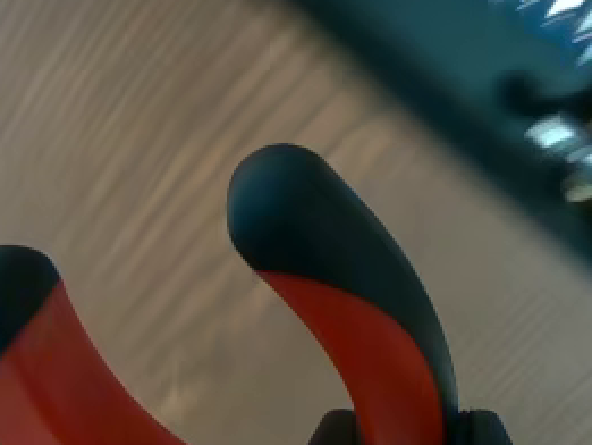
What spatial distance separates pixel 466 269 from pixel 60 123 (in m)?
0.19

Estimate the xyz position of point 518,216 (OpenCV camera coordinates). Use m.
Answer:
(0.087, -0.002, 0.278)

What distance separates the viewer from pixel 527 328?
28.8cm

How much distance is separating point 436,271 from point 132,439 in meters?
0.21

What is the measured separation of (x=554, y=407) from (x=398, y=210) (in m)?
0.10

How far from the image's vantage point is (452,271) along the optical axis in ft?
0.96

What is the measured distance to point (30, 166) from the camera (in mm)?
355

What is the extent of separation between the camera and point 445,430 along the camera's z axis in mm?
90

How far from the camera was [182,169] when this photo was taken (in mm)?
327

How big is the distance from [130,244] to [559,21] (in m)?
0.21

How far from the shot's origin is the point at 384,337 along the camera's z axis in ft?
0.28

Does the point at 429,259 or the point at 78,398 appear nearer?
the point at 78,398

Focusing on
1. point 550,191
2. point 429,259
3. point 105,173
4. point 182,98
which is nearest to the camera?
point 550,191

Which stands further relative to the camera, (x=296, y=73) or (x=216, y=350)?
(x=216, y=350)

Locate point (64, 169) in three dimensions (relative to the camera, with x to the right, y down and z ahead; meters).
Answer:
(-0.101, -0.024, 0.349)

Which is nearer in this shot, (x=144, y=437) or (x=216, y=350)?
(x=144, y=437)

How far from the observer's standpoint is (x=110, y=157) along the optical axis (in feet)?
1.11

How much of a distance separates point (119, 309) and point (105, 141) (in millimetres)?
77

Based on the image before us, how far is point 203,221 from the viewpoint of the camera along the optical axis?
330mm

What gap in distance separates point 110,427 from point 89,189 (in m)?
0.26

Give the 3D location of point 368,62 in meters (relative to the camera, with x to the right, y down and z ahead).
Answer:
(0.028, -0.062, 0.283)

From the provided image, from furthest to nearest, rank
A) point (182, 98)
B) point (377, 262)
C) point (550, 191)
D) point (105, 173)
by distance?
point (105, 173), point (182, 98), point (550, 191), point (377, 262)

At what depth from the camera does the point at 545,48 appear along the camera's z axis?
0.26m
